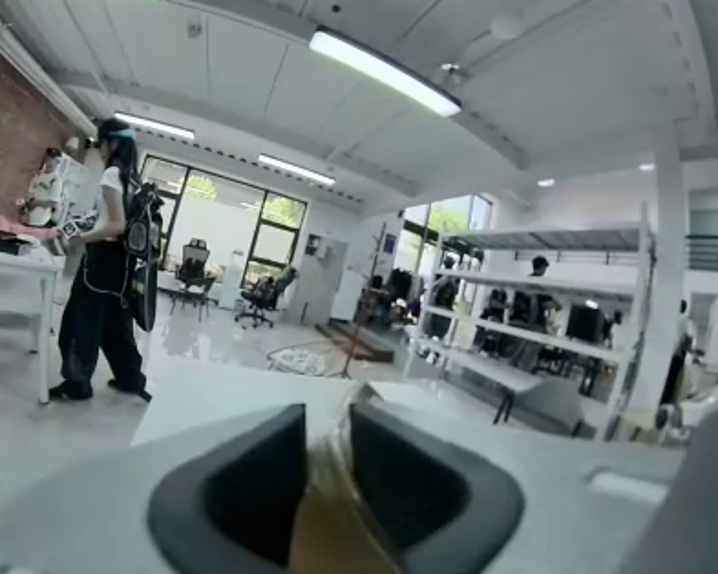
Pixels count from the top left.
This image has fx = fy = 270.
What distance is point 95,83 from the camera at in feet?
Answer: 6.5 ft
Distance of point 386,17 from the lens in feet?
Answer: 4.8 ft
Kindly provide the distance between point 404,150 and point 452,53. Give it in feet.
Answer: 5.7 ft
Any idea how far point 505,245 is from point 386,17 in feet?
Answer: 8.1 ft
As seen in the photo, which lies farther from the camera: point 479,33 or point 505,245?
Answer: Point 505,245
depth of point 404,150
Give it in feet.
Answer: 11.2 ft
